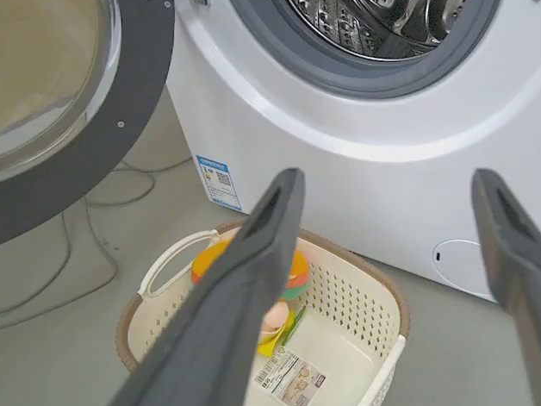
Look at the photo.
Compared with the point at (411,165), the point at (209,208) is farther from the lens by 40 centimeters.
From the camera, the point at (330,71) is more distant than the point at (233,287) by 43 centimeters.
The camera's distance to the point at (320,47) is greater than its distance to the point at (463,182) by 9 centimeters.
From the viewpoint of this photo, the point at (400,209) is 57 centimeters away.
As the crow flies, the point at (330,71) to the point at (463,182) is 22 centimeters.
